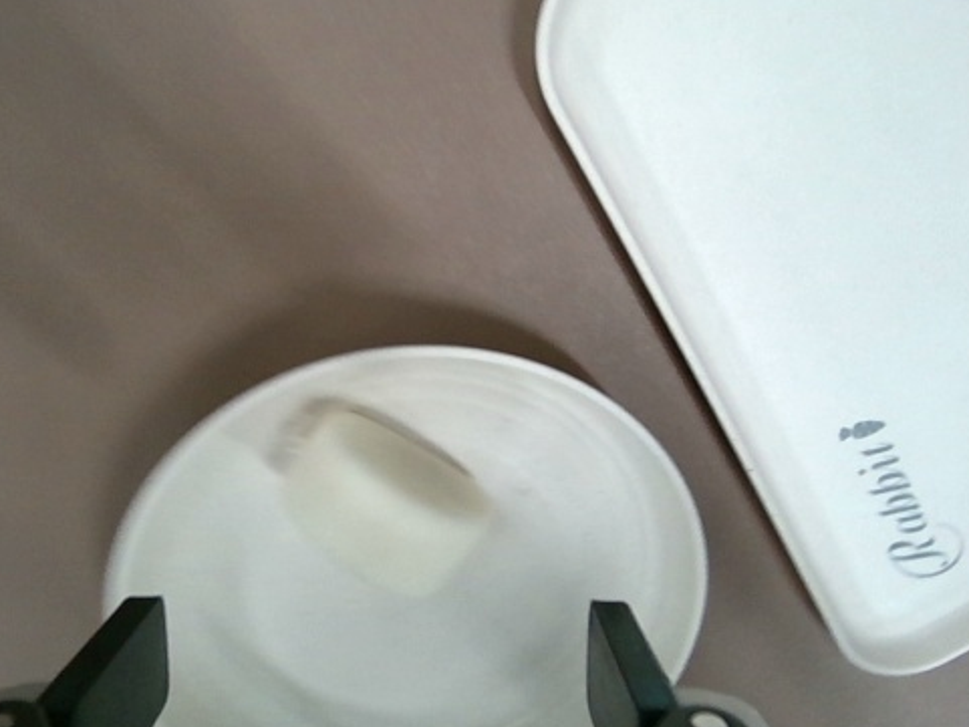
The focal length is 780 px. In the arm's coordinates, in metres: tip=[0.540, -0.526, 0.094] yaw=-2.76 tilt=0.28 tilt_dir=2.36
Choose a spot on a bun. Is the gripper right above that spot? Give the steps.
Bun: pixel (379, 500)
Going straight down, the gripper lands at: (359, 452)
Gap right in the image ~ 0.006 m
Gap up in the image ~ -0.017 m
Image right, in the arm's axes = (cos(yaw), sin(yaw)) = (cos(-2.76), sin(-2.76)) = (-0.928, -0.372)
Image up, in the arm's axes = (-sin(yaw), cos(yaw)) = (0.372, -0.928)
Move = gap right * image right + gap up * image up = 0.006 * (-0.928, -0.372) + (-0.017) * (0.372, -0.928) = (-0.012, 0.014) m
Goal = tip + move = (0.540, -0.526) + (-0.012, 0.014) = (0.528, -0.512) m
Distance to move = sqrt((-0.012)**2 + 0.014**2) = 0.018 m
Lined up (within 0.02 m)? 0.018 < 0.02, so yes
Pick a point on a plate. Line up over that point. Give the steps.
Plate: pixel (581, 552)
Going straight down, the gripper lands at: (359, 452)
Gap right in the image ~ 0.077 m
Gap up in the image ~ -0.047 m
Image right, in the arm's axes = (cos(yaw), sin(yaw)) = (cos(-2.76), sin(-2.76)) = (-0.928, -0.372)
Image up, in the arm's axes = (-sin(yaw), cos(yaw)) = (0.372, -0.928)
Move = gap right * image right + gap up * image up = 0.077 * (-0.928, -0.372) + (-0.047) * (0.372, -0.928) = (-0.089, 0.015) m
Goal = tip + move = (0.540, -0.526) + (-0.089, 0.015) = (0.451, -0.511) m
Distance to move = sqrt((-0.089)**2 + 0.015**2) = 0.090 m
Lined up before moving (within 0.02 m)? 0.090 >= 0.02, so no
